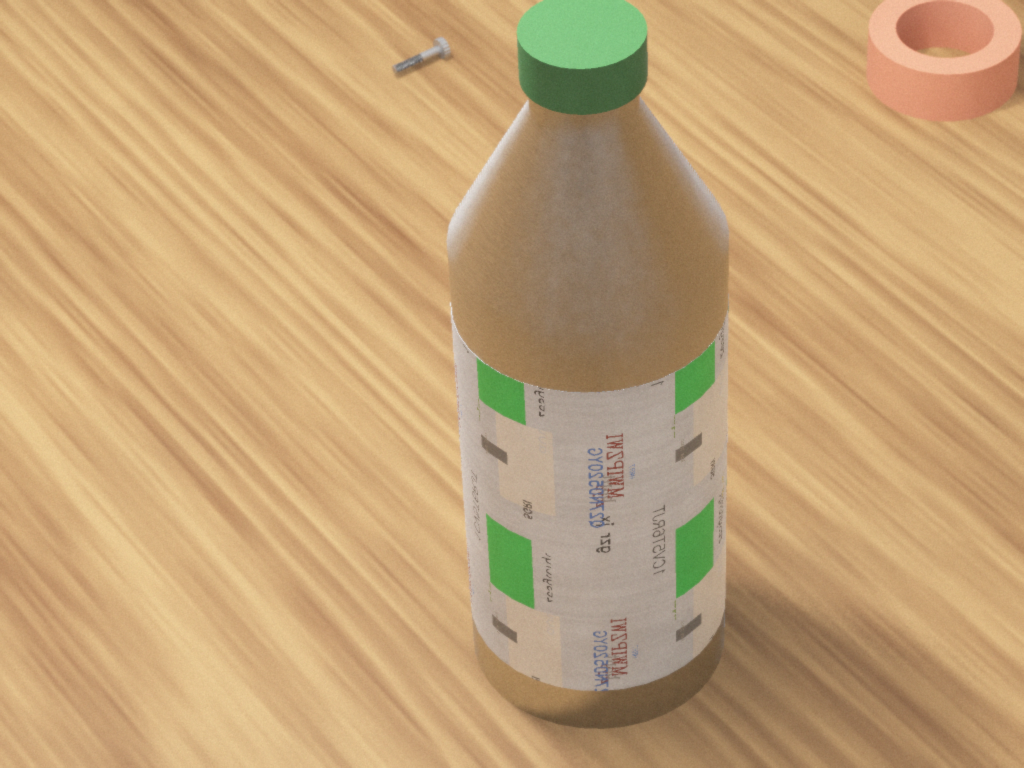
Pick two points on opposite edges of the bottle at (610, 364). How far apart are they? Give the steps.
Physical span ≈ 6.7 cm
Endpoints: (455, 364), (727, 364)
Span in pixels = 727 − 455 = 272 px
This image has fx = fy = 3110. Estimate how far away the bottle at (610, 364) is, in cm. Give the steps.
Depth = focal length × physical span / span in pixels = 3110 × 6.7 / 272 = 76.6 cm
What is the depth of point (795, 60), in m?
1.039
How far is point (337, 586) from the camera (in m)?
0.866
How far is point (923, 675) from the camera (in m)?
0.833
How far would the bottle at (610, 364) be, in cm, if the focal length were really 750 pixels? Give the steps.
Depth = focal length × physical span / span in pixels = 750 × 6.7 / 272 = 18.5 cm
